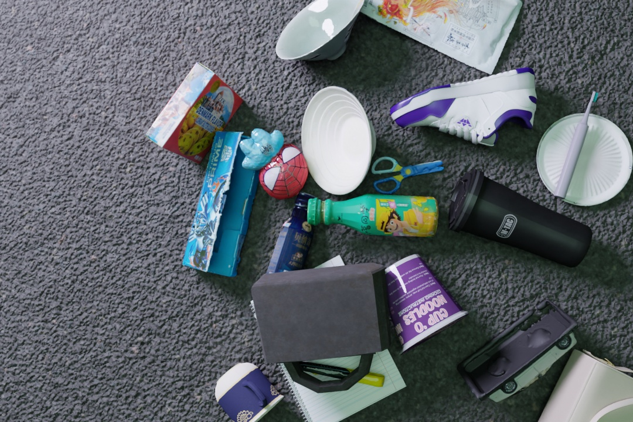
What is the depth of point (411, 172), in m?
0.916
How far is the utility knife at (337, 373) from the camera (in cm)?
88.7
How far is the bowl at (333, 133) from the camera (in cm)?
89.7
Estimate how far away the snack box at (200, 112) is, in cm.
90.1
